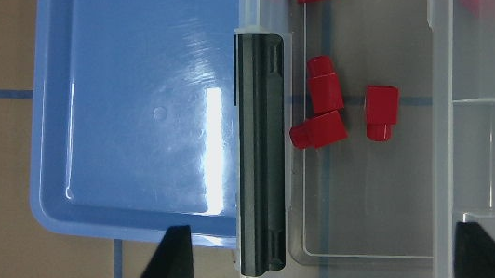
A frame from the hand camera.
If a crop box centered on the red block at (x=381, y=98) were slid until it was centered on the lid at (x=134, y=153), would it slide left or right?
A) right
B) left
B

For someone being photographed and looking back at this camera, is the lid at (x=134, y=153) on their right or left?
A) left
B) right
B

